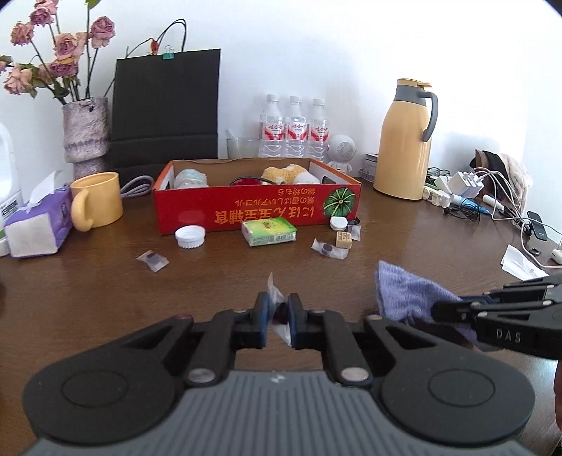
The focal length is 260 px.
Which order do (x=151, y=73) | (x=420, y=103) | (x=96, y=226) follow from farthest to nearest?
(x=420, y=103) → (x=151, y=73) → (x=96, y=226)

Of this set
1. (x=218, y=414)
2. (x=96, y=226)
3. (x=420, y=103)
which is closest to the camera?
(x=218, y=414)

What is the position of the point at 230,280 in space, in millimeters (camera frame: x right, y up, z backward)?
(-54, -51, -287)

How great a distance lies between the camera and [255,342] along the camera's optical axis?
9.3cm

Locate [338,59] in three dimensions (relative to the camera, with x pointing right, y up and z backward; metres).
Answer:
(0.175, 0.512, -0.628)

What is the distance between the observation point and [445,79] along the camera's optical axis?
72.0cm

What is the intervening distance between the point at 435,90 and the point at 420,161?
1.452 feet

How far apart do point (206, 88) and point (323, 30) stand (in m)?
0.400

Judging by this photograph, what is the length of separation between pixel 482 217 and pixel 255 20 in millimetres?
824

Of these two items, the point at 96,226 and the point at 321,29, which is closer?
the point at 96,226

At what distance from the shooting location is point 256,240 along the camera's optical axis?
0.350 meters

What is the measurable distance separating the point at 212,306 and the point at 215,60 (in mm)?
506

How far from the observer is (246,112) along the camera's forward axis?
2.119 feet

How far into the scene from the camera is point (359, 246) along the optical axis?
37.7 centimetres

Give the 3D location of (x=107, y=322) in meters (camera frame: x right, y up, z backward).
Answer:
(-0.166, -0.085, -0.204)

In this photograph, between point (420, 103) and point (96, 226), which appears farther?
point (420, 103)

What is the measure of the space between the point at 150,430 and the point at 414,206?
649mm

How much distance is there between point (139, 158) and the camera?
52.3 centimetres

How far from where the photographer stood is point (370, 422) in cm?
4.2

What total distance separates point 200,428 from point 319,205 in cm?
39.5

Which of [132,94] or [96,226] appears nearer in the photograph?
[96,226]

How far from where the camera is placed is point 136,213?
0.440 metres

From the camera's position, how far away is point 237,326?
0.095 meters
